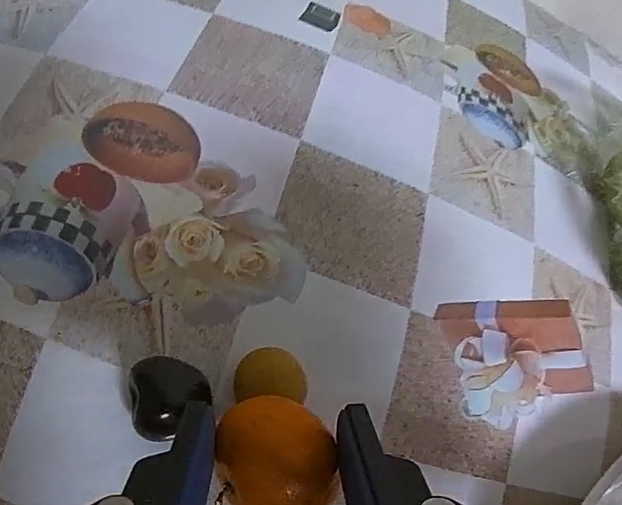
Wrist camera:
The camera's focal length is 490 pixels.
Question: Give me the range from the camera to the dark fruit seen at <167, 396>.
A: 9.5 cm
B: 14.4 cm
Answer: B: 14.4 cm

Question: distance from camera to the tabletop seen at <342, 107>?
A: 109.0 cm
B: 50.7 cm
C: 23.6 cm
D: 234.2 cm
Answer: C: 23.6 cm

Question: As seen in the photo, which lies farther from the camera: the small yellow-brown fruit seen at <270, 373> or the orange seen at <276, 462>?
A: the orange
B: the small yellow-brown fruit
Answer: B: the small yellow-brown fruit

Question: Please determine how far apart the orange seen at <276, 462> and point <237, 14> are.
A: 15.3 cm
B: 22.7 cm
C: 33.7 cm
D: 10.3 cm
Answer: B: 22.7 cm

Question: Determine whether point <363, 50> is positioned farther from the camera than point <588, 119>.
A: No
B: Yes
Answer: A: No

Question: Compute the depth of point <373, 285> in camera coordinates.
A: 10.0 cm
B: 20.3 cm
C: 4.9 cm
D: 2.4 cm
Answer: B: 20.3 cm

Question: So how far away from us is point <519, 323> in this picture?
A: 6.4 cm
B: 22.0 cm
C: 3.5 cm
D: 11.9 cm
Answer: B: 22.0 cm

